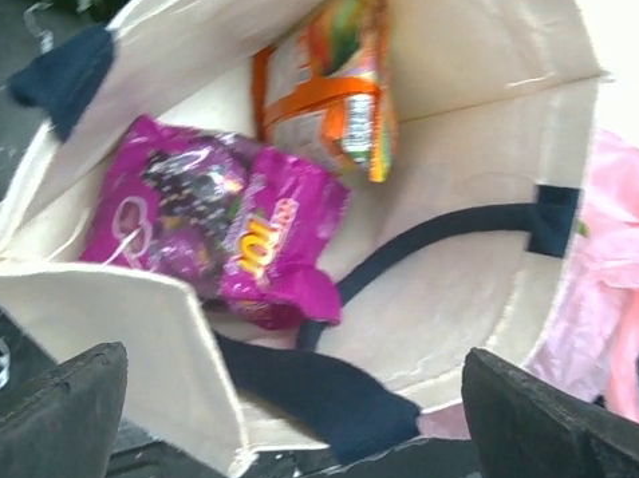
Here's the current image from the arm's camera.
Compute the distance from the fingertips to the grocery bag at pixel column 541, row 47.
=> roughly 9.7 inches
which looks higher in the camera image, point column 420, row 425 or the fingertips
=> the fingertips
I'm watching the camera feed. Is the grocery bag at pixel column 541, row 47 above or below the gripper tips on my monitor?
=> above
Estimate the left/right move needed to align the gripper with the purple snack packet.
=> 2.1 inches left
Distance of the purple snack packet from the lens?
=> roughly 15.1 inches
